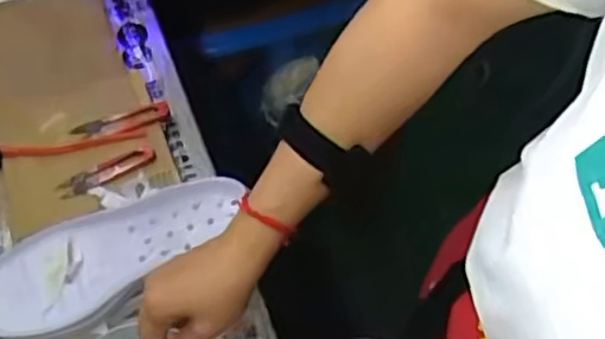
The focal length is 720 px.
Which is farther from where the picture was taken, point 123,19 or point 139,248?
point 123,19

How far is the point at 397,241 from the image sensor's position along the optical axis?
53.80 inches

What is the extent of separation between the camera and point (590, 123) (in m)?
0.279

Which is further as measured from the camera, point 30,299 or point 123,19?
point 123,19

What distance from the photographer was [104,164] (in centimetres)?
69.0

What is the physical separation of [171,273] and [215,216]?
0.438 ft

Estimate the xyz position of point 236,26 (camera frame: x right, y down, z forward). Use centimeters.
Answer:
(-9.8, -20.6, 105.8)

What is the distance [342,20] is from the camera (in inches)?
42.83

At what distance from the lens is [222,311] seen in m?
0.491

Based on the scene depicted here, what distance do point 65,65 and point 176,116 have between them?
0.452 ft

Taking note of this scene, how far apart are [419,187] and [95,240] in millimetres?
826

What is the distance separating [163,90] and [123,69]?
52mm

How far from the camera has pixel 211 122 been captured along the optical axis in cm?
112.2

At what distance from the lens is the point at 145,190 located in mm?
681

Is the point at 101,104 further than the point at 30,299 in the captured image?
Yes

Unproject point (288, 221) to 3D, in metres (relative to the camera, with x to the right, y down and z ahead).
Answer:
(-0.010, 0.035, 0.486)

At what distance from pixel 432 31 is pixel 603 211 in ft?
0.657

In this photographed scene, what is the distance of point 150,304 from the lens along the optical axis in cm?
50.3

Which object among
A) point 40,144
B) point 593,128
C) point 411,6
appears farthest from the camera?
point 40,144

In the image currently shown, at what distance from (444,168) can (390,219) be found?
0.133 meters

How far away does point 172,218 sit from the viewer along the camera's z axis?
24.97 inches

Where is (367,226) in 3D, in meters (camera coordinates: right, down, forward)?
(0.117, 0.108, 1.343)

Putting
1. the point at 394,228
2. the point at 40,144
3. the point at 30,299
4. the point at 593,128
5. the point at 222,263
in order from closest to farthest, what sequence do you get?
the point at 593,128 < the point at 222,263 < the point at 30,299 < the point at 40,144 < the point at 394,228
